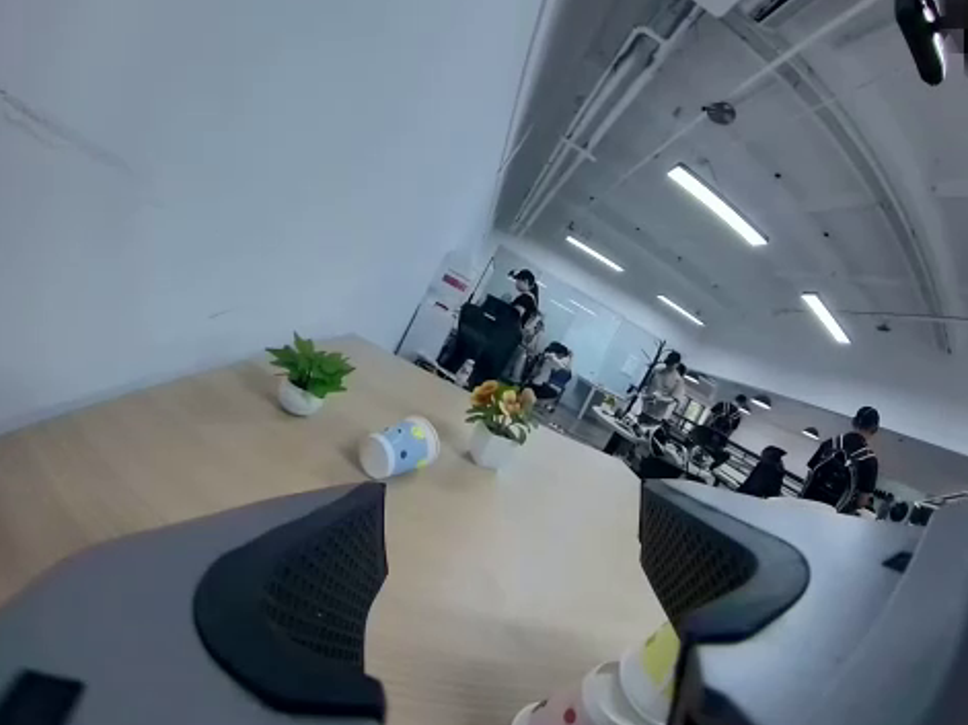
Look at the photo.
the blue cup longest visible dimension:
10 centimetres.
